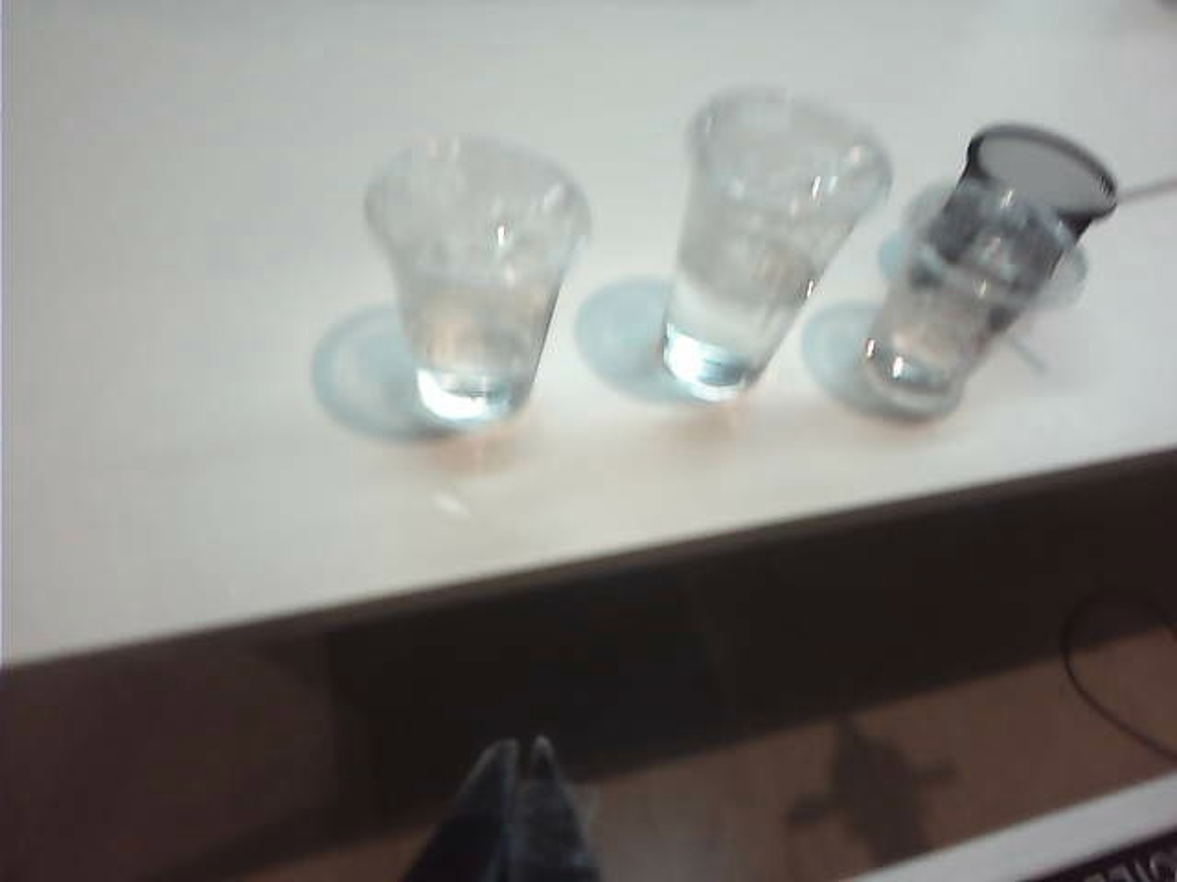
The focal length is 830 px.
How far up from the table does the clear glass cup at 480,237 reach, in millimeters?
I'd say 126 millimetres.
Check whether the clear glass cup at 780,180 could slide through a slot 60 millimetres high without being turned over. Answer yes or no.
no
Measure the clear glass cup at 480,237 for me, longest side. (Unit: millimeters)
My estimate is 130 millimetres.
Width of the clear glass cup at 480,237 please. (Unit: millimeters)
83 millimetres or so.
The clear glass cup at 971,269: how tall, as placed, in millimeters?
Its top is 112 millimetres up.
